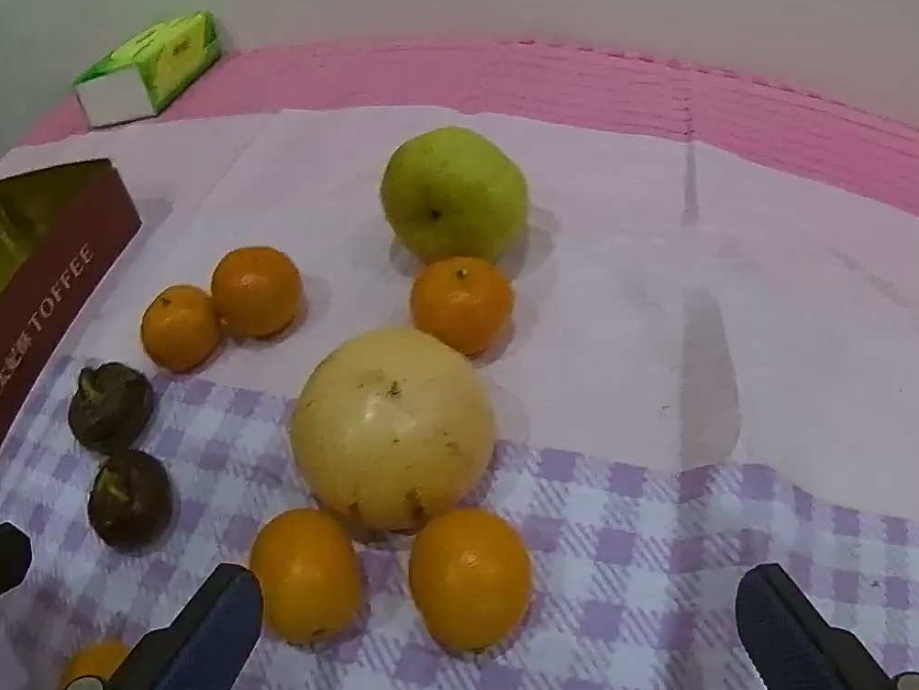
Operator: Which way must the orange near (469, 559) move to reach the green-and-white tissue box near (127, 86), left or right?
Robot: Left.
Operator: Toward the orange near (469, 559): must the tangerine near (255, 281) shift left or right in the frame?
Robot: Right.
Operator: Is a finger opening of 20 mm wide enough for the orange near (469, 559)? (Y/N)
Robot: N.
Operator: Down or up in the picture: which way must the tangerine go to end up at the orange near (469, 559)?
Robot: Down.
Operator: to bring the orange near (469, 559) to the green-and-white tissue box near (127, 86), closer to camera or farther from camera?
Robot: Farther.
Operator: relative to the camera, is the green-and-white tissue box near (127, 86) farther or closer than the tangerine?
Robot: Farther.
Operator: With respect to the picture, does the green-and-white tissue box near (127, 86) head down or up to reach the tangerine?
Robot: Down.
